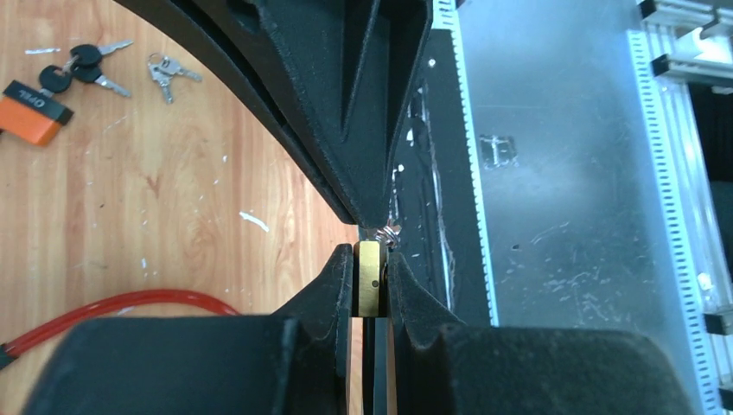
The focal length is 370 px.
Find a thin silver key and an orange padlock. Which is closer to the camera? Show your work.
Thin silver key: at (161, 77), depth ~ 37.4 cm
Orange padlock: at (34, 116), depth ~ 31.8 cm
Compare the depths: 31.8 < 37.4
Answer: orange padlock
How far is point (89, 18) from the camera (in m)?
0.363
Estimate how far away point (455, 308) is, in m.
0.438
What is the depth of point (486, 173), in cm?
48.3
